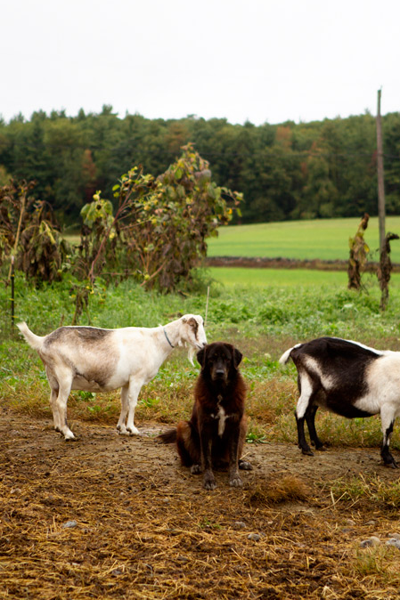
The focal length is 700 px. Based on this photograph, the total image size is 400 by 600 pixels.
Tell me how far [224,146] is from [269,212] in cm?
846

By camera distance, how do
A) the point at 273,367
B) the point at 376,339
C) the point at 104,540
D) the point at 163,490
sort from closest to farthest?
the point at 104,540 → the point at 163,490 → the point at 273,367 → the point at 376,339

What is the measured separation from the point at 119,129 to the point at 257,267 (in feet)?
114

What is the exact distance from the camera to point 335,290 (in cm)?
2185

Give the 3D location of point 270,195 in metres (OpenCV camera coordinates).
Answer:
(7.57, -11.26, 75.49)

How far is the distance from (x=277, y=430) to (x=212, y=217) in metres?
12.8

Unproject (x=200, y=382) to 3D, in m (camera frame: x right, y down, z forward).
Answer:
(0.00, 0.71, 6.09)

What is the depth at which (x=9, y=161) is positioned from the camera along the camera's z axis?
58.0 meters

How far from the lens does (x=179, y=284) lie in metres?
20.4

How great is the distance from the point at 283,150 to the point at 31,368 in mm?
71857

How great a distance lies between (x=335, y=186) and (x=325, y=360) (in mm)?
71585

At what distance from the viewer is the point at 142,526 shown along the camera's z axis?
479cm

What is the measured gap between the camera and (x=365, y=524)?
5.04 meters

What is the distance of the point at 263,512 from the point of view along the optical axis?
5182 millimetres

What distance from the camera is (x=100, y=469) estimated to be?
607cm

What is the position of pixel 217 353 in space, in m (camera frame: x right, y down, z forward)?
(0.15, 0.45, 5.91)

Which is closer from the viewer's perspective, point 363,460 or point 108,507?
point 108,507

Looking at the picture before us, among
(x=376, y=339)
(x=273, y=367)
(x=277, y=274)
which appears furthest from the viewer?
(x=277, y=274)

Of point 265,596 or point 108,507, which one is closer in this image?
point 265,596

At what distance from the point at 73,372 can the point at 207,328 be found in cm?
778

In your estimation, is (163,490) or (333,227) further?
(333,227)

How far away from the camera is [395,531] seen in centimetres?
489

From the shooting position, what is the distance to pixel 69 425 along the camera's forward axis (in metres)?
7.66
